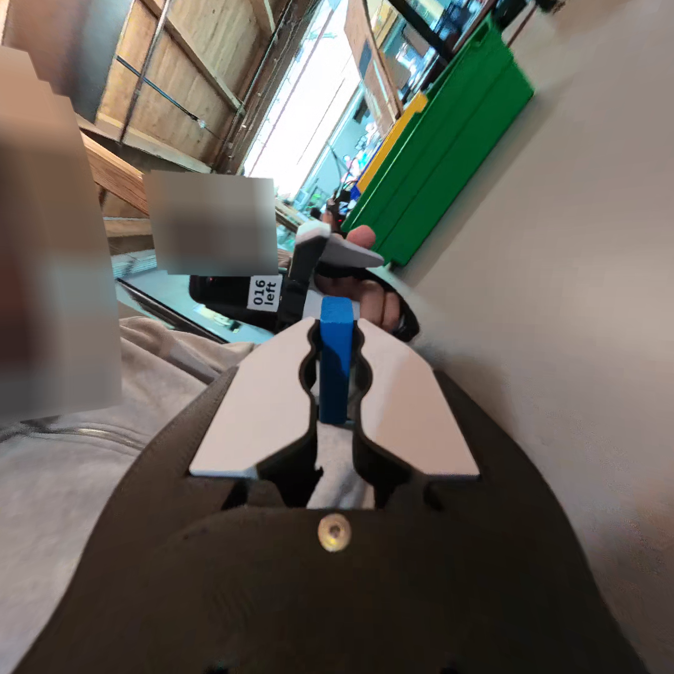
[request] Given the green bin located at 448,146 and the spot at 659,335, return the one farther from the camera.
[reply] The green bin located at 448,146.
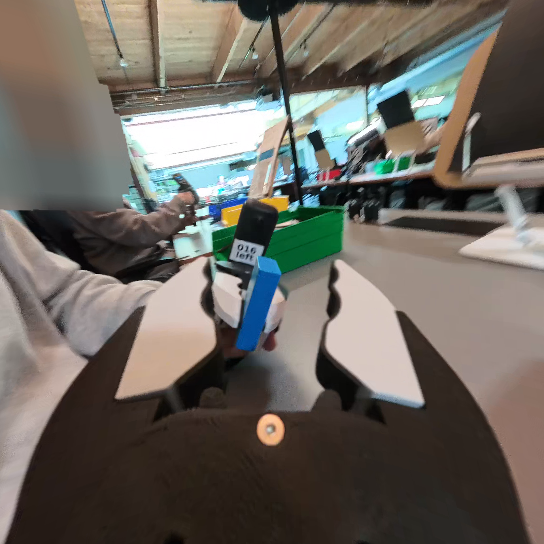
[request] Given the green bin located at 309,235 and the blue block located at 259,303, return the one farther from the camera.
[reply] The green bin.
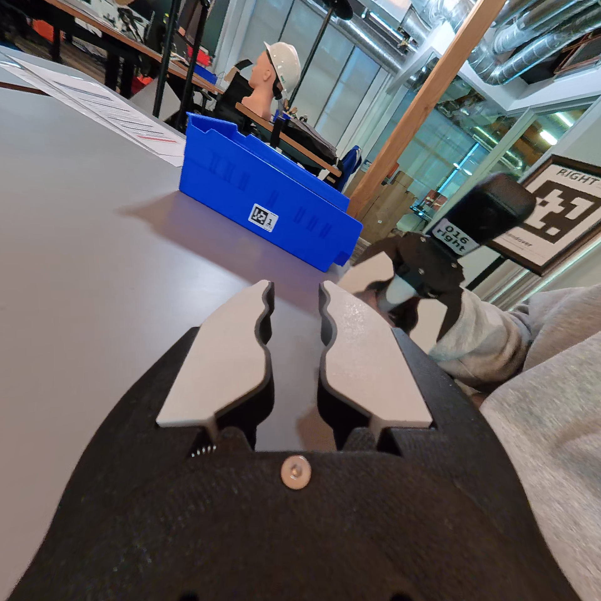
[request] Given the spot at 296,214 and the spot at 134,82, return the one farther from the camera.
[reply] The spot at 134,82.
